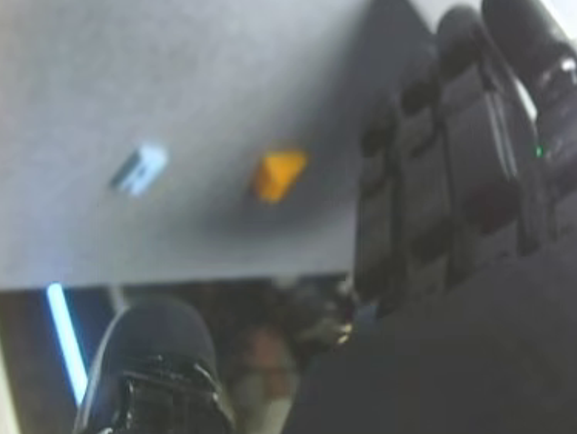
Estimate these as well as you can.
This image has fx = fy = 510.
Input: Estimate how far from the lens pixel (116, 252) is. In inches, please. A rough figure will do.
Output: Pixel (116, 252) sits about 17 in away.
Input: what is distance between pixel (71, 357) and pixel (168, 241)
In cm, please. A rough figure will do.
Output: I'd say 29 cm.
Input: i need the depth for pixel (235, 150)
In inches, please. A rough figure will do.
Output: 14 in.
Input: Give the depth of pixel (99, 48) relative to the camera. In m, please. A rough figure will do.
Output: It's 0.25 m away.
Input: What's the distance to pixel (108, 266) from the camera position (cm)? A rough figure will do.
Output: About 44 cm from the camera.
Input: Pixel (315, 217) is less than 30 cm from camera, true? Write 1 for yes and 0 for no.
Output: 0
